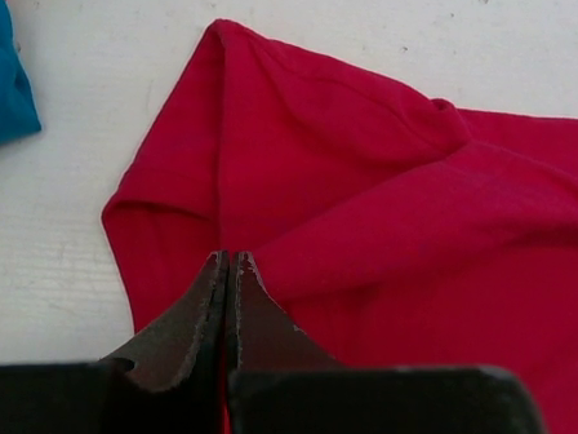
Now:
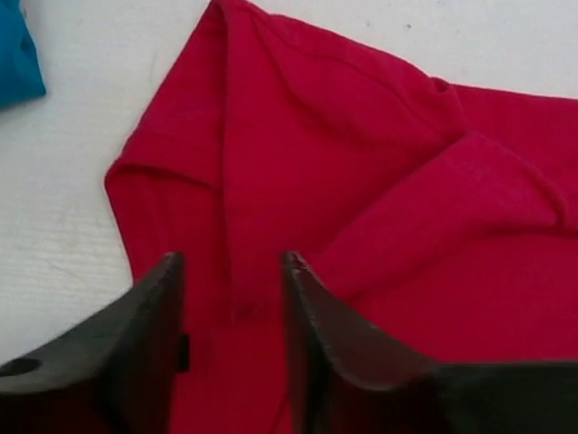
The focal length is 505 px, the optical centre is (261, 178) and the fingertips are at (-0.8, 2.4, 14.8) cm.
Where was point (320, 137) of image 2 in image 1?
[319, 161]
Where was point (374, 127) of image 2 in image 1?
[373, 149]
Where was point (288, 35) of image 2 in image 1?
[285, 59]
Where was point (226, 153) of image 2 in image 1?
[223, 184]
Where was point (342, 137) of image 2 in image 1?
[341, 160]
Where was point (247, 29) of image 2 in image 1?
[244, 53]
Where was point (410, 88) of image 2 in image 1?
[409, 108]
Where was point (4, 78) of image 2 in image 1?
out of view
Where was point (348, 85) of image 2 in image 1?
[346, 110]
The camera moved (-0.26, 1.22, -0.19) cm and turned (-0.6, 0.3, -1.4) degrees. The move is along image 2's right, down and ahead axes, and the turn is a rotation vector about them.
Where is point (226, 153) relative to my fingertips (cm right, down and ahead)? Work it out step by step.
In image 1: (223, 184)
Lens distortion: small
With the camera's turn undone = (223, 184) rotated by (0.6, -0.3, 1.4) degrees = (220, 178)
Parallax in y = 178 - 153 = 25 px
Pixels from centre = 178 - 178 = 0 px
Depth = (focal length * move down - pixels from centre * move ahead) / parallax = (505 * 1.22 - 0 * (-0.19)) / 25 = (616.1 - 0) / 25 = 616.1 / 25 = 24.6 cm
Right of the camera = (x - centre x) * depth / focal length = (226 - 261) * 24.6 / 505 = -1.7 cm
Down from the camera = (y - centre y) * depth / focal length = (153 - 178) * 24.6 / 505 = -1.2 cm
From the fingertips = (right, down, depth) - fingertips = (-1.7, -1.2, 24.6) - (-0.8, 2.4, 14.8) = (-0.9, -3.6, 9.8) cm
Would closing now pinch that exact spot? no
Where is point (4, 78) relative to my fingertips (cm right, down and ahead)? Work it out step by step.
In image 1: out of view, so can't triangulate
Estimated depth: about 22.3 cm
Right of the camera: about -11.5 cm
Down from the camera: about -4.5 cm
From the fingertips = (right, down, depth) - fingertips = (-11.5, -4.5, 22.3) - (-0.8, 2.4, 14.8) = (-10.7, -6.9, 7.5) cm
Would closing now pinch that exact spot? no
